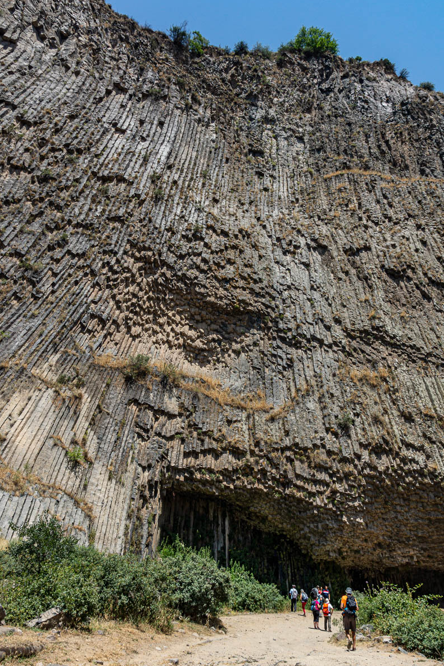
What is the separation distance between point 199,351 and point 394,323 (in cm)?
851

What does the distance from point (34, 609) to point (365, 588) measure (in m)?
12.8

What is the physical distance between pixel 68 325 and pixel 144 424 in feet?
12.6

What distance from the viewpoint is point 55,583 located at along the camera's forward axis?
7.55m

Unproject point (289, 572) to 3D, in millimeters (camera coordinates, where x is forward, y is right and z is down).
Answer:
(15805, 2292, 8184)

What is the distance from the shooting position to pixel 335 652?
8.94 metres

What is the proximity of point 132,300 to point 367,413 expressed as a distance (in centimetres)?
948

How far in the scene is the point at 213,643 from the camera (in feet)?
30.0

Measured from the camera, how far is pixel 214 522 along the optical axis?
1510 centimetres

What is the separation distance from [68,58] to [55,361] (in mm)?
13005

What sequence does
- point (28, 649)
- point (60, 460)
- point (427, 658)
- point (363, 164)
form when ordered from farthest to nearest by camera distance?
point (363, 164) → point (60, 460) → point (427, 658) → point (28, 649)

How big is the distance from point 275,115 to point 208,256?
40.6 ft

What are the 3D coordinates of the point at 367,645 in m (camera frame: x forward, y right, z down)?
(9.74, 3.06, 6.57)

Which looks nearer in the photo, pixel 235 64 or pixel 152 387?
pixel 152 387

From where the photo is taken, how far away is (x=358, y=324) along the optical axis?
63.5 ft

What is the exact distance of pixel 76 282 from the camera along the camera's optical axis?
49.1ft

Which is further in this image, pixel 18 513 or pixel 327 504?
pixel 327 504

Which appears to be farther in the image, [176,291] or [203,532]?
[176,291]

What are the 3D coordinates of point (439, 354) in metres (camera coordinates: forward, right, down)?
(19.31, 9.01, 0.87)

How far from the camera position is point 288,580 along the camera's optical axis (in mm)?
15694

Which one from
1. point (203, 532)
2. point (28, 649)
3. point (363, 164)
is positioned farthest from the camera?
point (363, 164)

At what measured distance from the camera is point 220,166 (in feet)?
72.6

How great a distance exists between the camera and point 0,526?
30.5 ft
